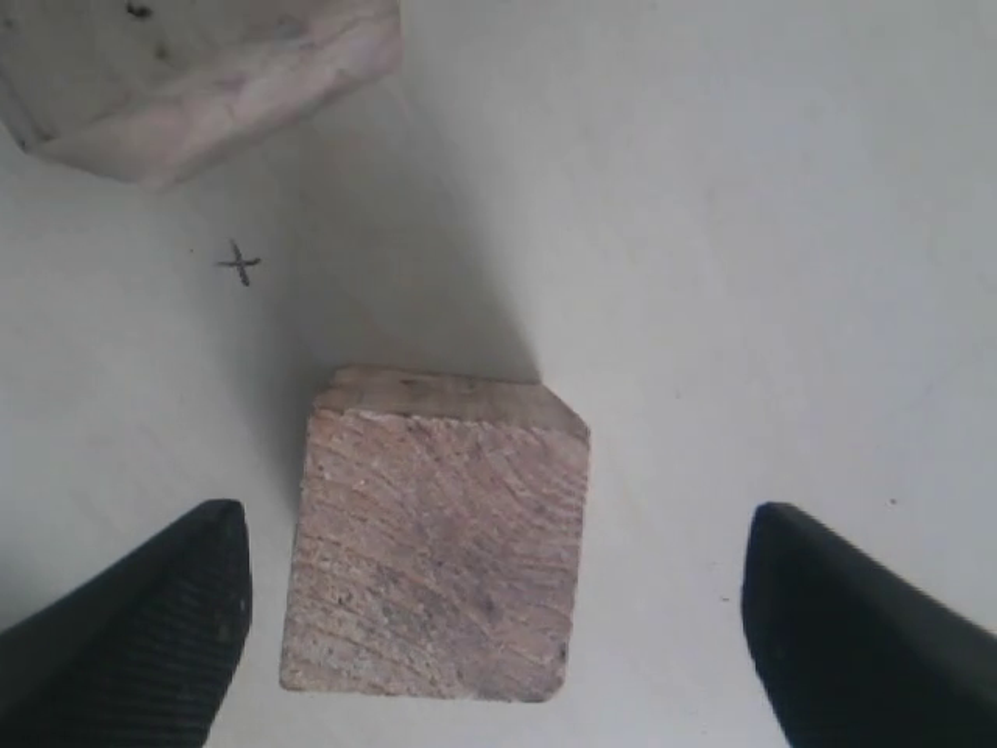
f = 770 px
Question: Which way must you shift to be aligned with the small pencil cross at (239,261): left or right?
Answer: Left

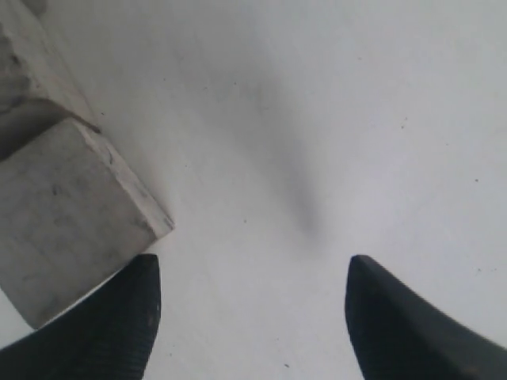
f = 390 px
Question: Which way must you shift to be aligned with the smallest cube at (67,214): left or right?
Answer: Left

